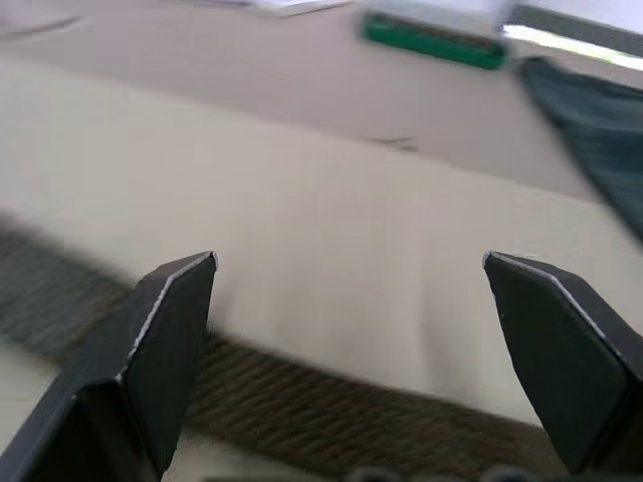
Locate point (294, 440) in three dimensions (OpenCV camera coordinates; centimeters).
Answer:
(-0.8, 5.6, 10.8)

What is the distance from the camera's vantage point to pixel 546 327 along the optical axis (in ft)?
0.247

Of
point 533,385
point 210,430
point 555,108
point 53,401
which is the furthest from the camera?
point 555,108

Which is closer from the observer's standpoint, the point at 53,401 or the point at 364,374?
the point at 53,401

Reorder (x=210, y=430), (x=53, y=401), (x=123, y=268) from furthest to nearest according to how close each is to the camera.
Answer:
(x=123, y=268), (x=210, y=430), (x=53, y=401)

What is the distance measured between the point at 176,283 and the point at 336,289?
8.5cm

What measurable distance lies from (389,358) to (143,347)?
91mm

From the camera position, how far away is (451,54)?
41.8 cm

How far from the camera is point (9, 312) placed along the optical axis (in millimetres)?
119

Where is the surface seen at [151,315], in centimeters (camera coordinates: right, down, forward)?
(-2.9, 1.3, 6.6)

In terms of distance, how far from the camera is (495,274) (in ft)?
0.321

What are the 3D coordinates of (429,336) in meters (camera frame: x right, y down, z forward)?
(0.039, 0.035, 0.142)

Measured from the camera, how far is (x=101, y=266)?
139 millimetres

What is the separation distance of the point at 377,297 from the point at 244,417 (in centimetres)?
6.7

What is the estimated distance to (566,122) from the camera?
336mm

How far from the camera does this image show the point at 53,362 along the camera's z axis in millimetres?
111

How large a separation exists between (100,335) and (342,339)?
86 mm

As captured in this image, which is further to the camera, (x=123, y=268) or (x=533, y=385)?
(x=123, y=268)

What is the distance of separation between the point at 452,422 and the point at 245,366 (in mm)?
65

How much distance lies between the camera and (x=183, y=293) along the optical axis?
0.077 metres

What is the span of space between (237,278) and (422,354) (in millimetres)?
72

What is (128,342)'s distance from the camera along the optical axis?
2.39 inches

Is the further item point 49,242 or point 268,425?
point 49,242
